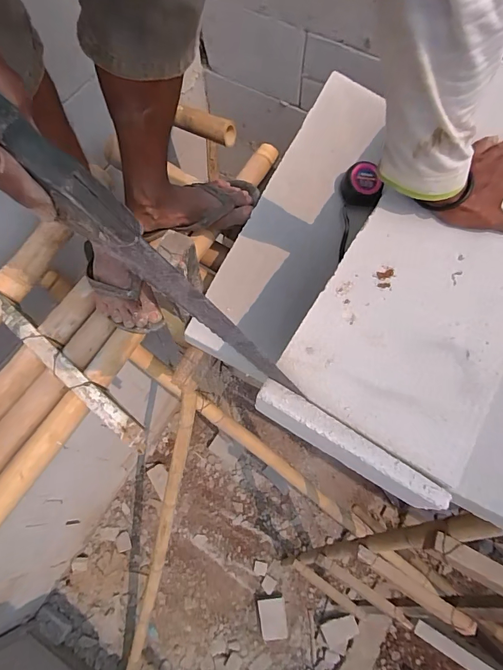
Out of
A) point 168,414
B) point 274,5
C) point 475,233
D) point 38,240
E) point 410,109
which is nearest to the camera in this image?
point 410,109

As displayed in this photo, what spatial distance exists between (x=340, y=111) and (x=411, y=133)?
0.464 metres

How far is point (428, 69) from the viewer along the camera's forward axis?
0.286 metres

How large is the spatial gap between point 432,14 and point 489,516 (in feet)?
2.105

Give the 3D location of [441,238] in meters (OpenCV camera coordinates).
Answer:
(0.221, -0.112, 0.460)

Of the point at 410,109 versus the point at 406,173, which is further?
the point at 406,173

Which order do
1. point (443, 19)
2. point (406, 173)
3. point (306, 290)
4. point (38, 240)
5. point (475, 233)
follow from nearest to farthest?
point (443, 19), point (406, 173), point (475, 233), point (306, 290), point (38, 240)

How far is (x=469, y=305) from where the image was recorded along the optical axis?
42.5 cm

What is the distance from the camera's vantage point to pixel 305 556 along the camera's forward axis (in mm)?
2112

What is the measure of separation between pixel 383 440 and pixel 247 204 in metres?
0.527

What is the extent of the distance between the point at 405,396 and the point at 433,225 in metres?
0.212

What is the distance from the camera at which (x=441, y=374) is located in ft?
1.318

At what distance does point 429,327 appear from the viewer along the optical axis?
0.421m

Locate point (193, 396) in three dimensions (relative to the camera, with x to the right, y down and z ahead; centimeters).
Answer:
(-18.5, 19.7, 125.8)

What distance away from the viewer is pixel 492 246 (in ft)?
1.504

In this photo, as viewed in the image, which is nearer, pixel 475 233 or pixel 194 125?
pixel 475 233

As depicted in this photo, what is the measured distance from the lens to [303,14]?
3.063 ft

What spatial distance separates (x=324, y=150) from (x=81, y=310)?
543 mm

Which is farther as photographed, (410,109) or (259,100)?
(259,100)

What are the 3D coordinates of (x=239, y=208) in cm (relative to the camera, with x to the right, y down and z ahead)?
(-2.3, -23.8, 74.1)

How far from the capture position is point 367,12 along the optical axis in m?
0.861

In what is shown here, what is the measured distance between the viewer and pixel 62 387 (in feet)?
2.276

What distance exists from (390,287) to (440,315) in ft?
0.198
